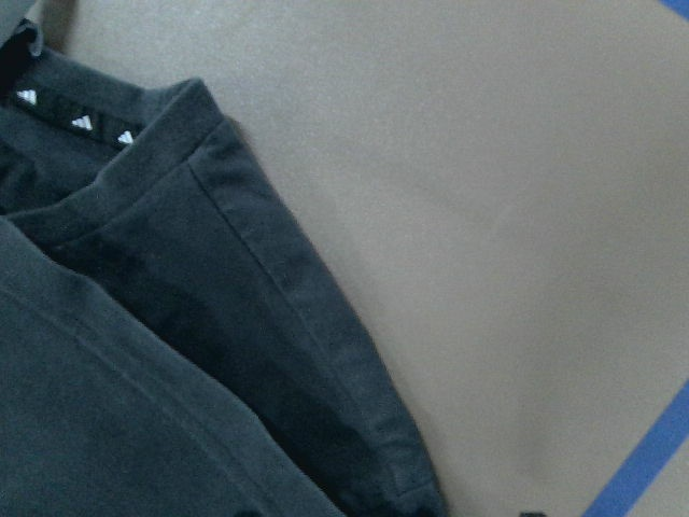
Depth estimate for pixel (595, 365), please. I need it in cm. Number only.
15.7
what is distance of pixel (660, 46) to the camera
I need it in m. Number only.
0.161
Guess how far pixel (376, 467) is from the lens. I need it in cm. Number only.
16.1
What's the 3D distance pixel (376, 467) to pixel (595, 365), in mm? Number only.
77
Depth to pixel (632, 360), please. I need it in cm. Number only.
15.6
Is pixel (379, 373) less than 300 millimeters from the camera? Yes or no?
yes
